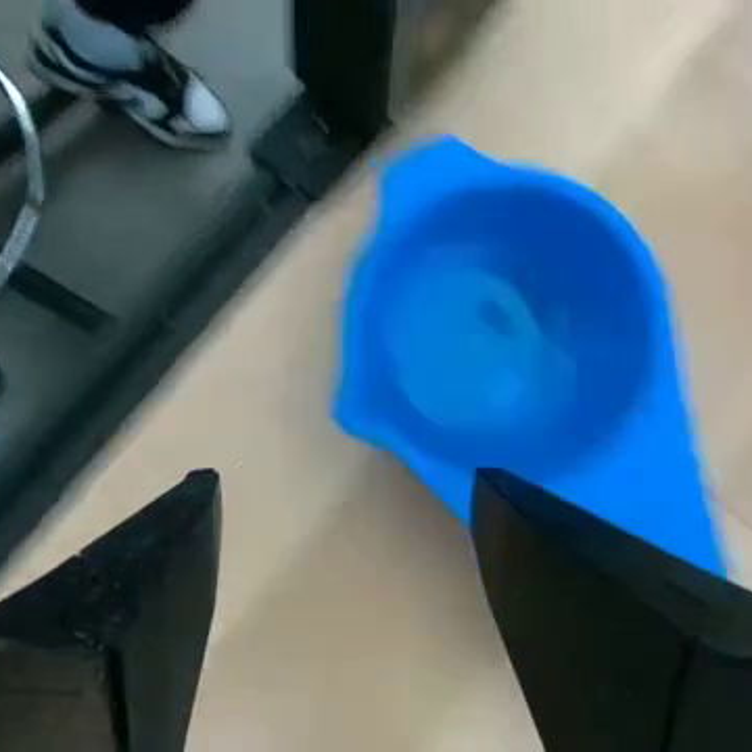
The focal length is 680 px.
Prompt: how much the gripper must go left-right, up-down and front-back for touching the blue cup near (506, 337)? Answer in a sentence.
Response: My fingers reach the blue cup near (506, 337) once I move 3.9 centimetres right, 1.3 centimetres up and 4.5 centimetres forward.

